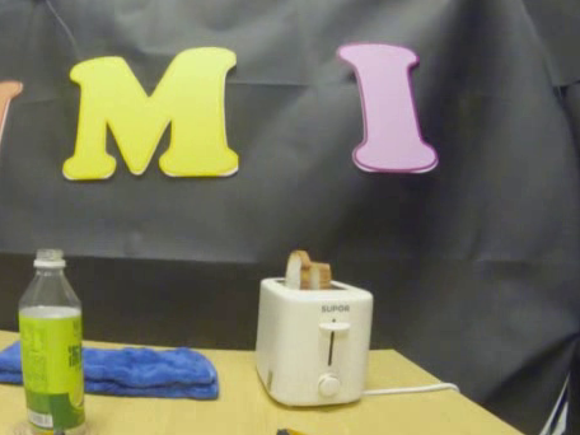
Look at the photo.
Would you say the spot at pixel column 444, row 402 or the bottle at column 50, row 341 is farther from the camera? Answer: spot at pixel column 444, row 402
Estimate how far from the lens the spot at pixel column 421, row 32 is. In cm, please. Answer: 76.3
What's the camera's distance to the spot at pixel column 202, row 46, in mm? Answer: 774
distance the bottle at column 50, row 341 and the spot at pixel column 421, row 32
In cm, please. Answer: 90.3
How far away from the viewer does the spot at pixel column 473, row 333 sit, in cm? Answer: 68.2
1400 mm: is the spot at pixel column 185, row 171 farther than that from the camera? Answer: no
